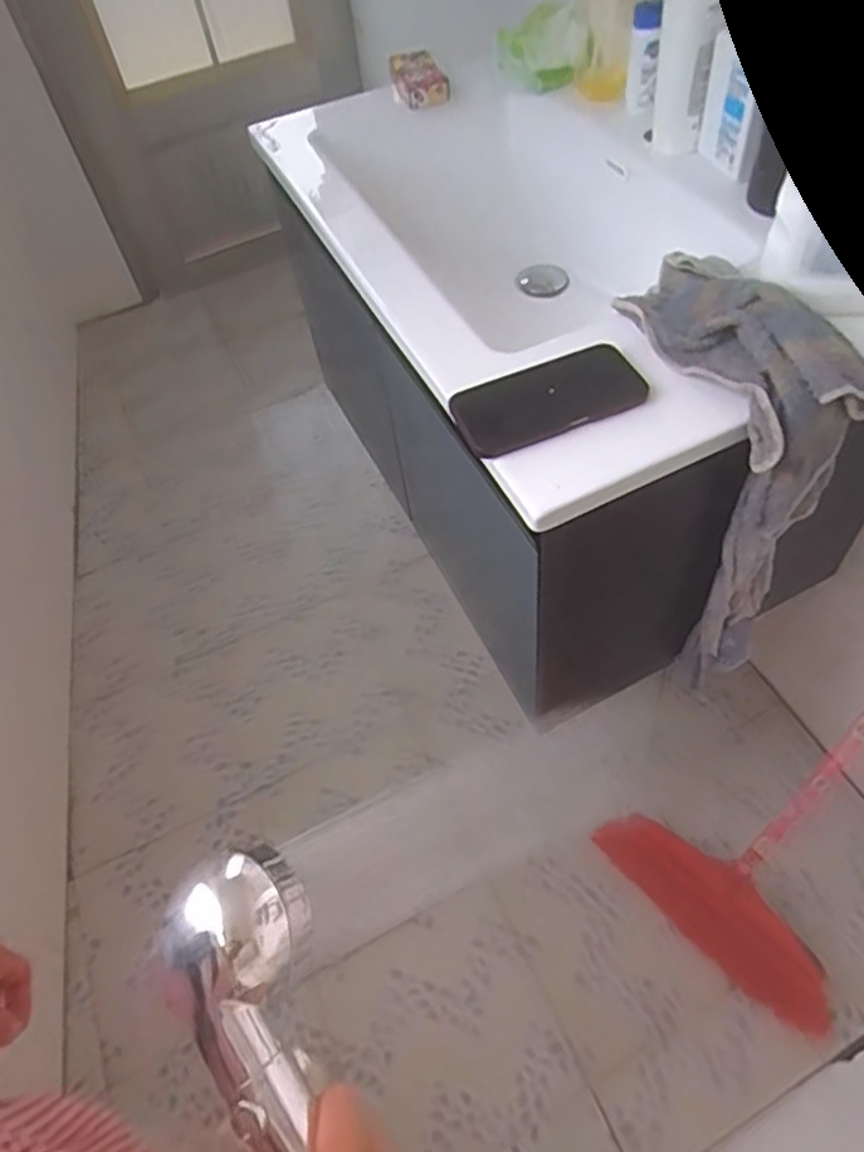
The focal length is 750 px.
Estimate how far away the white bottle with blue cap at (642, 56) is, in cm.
88.0
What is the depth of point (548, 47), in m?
0.960
